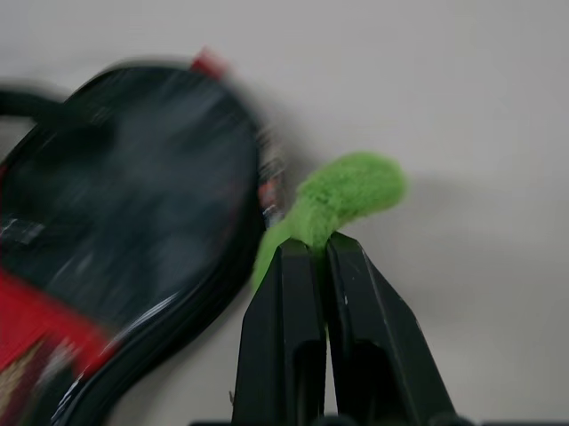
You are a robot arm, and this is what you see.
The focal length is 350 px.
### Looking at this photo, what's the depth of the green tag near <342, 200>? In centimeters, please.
9.5 cm.

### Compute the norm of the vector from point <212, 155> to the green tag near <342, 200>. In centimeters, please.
9.3 cm.

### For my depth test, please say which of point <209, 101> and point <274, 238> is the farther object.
Point <209, 101>.

